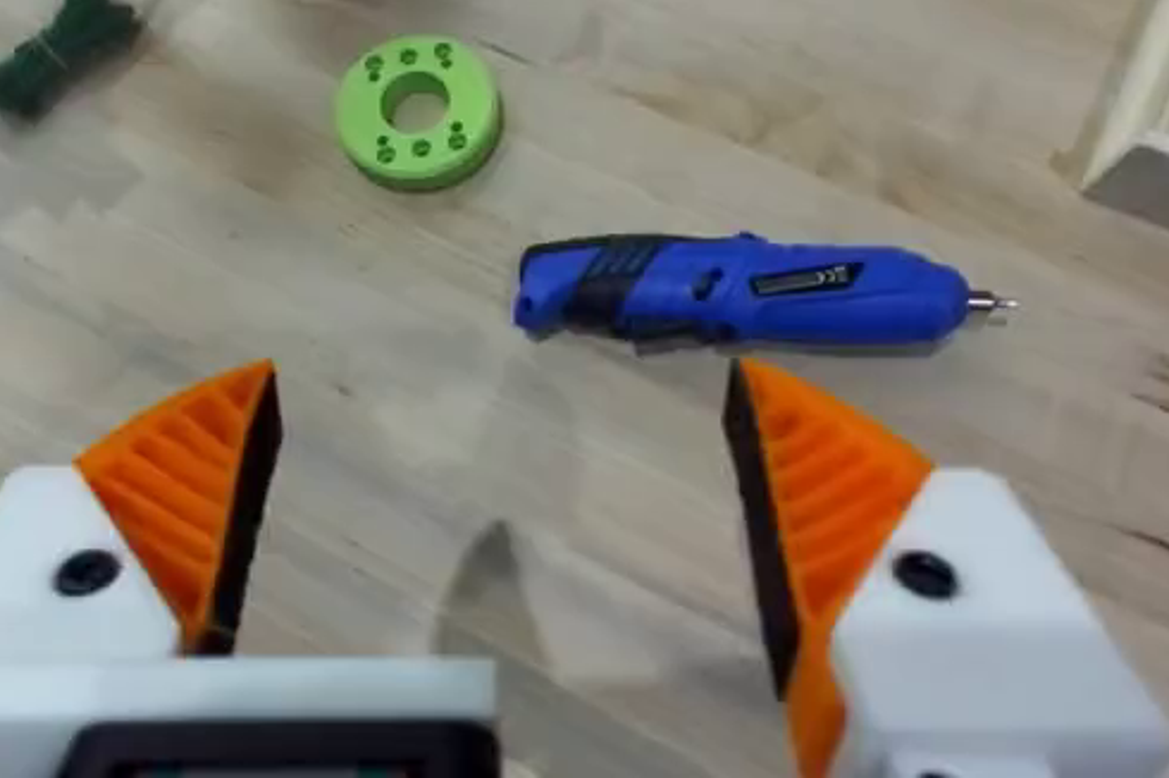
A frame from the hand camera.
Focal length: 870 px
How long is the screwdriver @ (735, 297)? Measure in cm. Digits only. 22.7
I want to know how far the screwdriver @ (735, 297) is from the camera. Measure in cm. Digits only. 39.4
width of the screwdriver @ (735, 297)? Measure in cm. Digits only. 5.0
